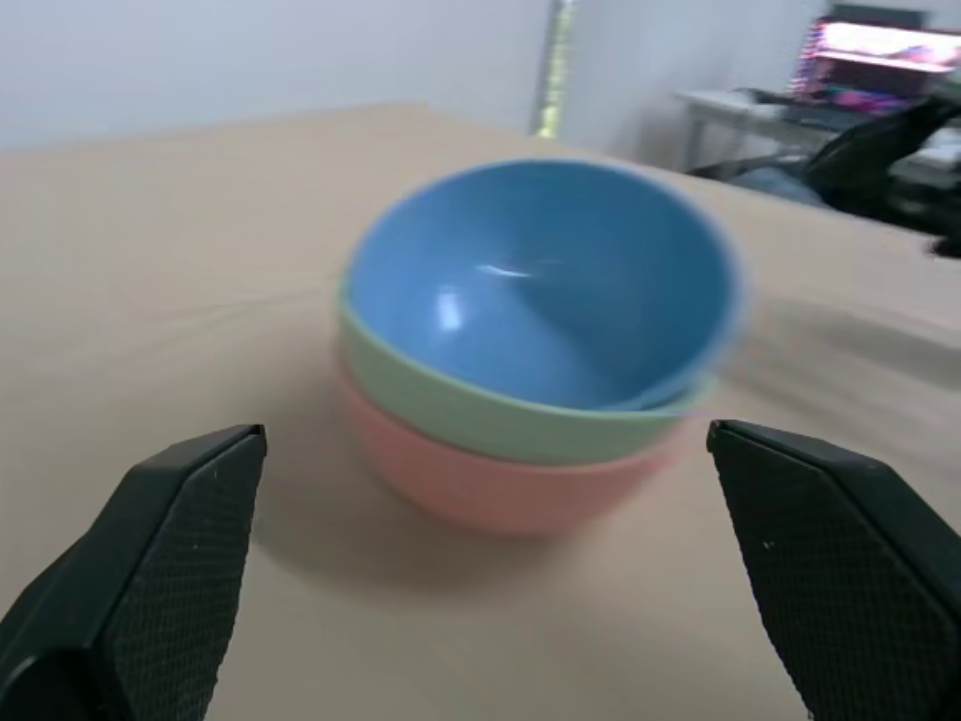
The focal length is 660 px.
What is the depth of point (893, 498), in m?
0.069
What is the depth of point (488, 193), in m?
0.273
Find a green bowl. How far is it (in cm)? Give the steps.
Pixel: (460, 407)
Endpoints: (344, 359), (665, 434)
Size in pixels = √((665 - 344)² + (434 - 359)²) = 330 px
Physical size ≈ 10.4 cm
Depth = focal length · physical size / size in pixels = 660 · 10.4 / 330 = 20.8 cm
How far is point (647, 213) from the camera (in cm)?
25.3
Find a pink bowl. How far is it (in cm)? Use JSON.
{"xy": [477, 485], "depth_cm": 20.5}
